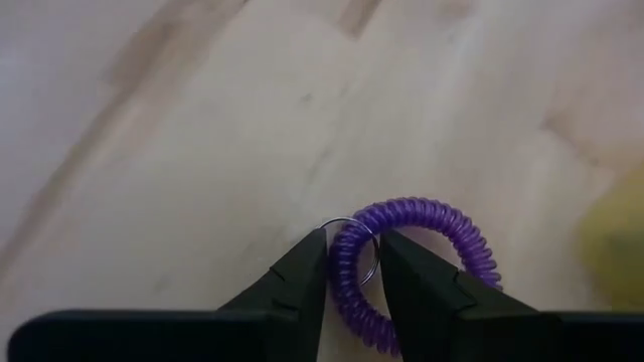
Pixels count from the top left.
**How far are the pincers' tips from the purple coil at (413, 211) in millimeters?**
22

